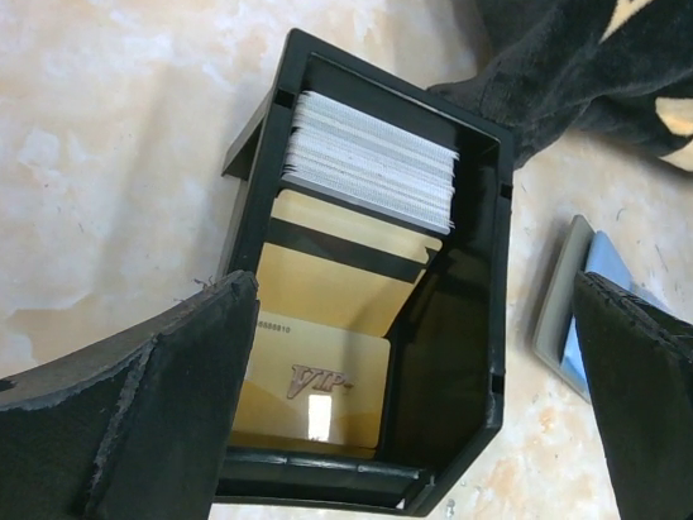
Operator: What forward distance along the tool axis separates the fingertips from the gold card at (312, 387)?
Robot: 24 mm.
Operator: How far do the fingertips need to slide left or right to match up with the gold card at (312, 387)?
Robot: 48 mm left.
